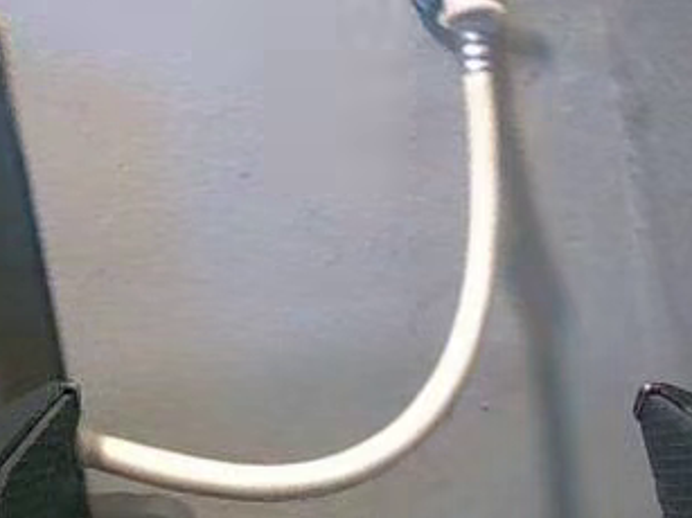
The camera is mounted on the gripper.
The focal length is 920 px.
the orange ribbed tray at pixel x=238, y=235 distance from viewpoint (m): not in the image
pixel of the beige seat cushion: not in the image
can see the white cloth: no
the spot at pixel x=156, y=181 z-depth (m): 0.605
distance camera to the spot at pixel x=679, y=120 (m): 0.553
